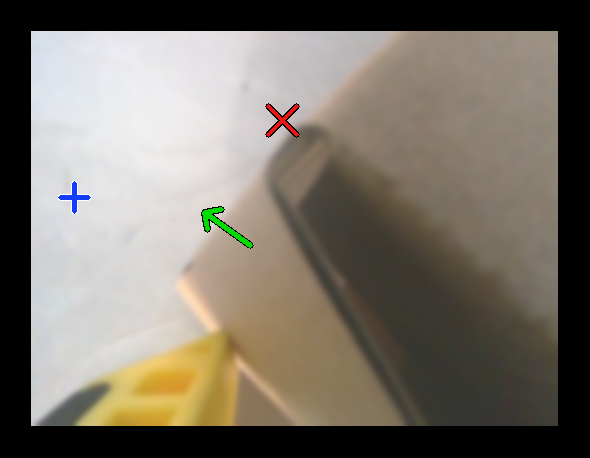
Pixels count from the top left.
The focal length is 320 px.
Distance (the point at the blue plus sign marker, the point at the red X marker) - 12cm.
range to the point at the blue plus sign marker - 16cm.
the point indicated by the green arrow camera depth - 17cm.
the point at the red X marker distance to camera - 20cm.
